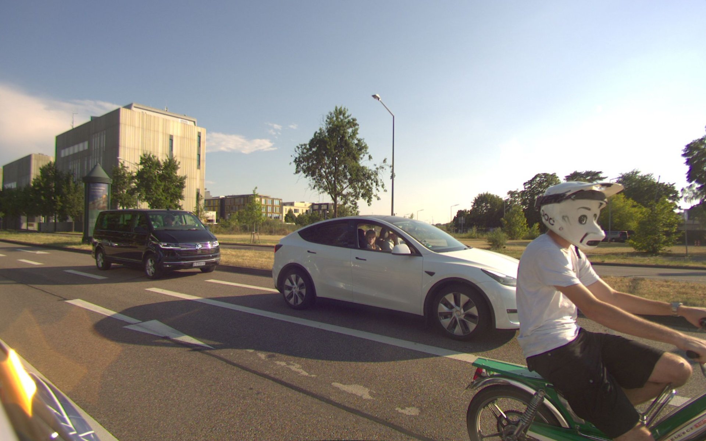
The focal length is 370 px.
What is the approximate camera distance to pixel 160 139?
76491 mm

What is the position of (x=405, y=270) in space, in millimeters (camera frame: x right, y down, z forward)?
(795, 684, 5031)

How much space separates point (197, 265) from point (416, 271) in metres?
7.37

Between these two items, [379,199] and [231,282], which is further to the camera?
[379,199]

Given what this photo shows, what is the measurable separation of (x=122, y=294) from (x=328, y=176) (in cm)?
2419

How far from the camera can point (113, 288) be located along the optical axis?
342 inches

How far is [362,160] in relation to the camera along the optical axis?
31441 millimetres

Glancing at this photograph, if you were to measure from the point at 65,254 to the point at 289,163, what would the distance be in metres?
15.0

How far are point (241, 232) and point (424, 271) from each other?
77.4m

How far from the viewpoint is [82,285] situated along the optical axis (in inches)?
359

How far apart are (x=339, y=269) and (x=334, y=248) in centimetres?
35

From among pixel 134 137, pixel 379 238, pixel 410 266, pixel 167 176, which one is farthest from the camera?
pixel 134 137

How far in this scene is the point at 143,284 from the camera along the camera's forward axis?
917cm

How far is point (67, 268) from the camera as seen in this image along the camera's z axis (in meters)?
13.0

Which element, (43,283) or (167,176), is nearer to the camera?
(43,283)

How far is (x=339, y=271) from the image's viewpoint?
5.75m

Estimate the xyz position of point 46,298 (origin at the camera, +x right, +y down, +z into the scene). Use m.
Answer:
(-6.20, 1.58, 7.57)

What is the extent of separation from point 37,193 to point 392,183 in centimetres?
7307

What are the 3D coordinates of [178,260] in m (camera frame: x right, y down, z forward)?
(-4.52, 1.06, 9.83)

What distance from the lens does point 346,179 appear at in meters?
30.3

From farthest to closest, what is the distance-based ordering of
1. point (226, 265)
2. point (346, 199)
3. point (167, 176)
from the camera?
point (167, 176), point (346, 199), point (226, 265)

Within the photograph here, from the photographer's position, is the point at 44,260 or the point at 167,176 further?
the point at 167,176

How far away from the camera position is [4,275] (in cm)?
1104
